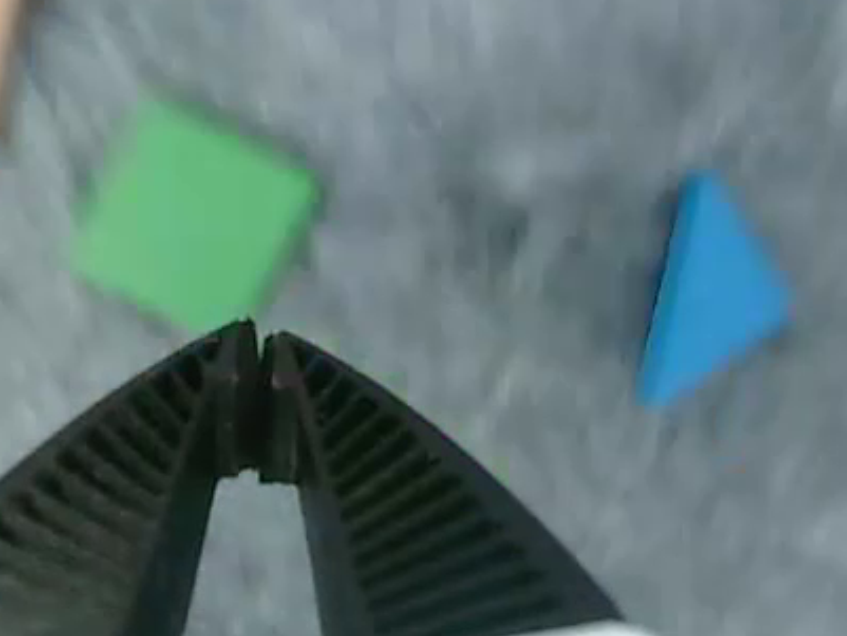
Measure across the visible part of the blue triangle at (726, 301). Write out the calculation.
Real size ≈ 2.6 cm
Edges: (658, 286), (786, 315)
Size in pixels = √((786 − 658)² + (315 − 286)²) = 131 px
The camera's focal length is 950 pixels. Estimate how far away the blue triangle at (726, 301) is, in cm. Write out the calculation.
Distance = focal length × real size / size in pixels = 950 × 2.6 / 131 = 18.9 cm
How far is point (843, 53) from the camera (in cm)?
18.9
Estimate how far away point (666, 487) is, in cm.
19.5
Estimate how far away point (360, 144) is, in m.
0.182
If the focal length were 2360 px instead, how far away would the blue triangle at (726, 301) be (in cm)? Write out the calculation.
Distance = focal length × real size / size in pixels = 2360 × 2.6 / 131 = 46.8 cm
